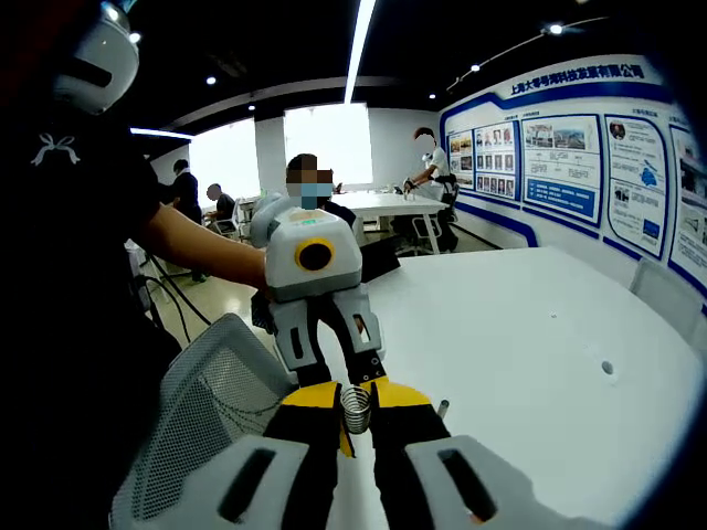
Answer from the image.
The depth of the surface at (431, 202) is 2.28m.
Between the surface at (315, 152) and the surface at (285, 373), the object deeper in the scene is the surface at (315, 152).
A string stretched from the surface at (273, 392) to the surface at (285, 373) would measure 0.04m.
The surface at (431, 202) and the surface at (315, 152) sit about 2.91m from each other.
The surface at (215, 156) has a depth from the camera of 3.84m.
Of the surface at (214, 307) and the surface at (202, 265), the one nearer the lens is the surface at (202, 265).
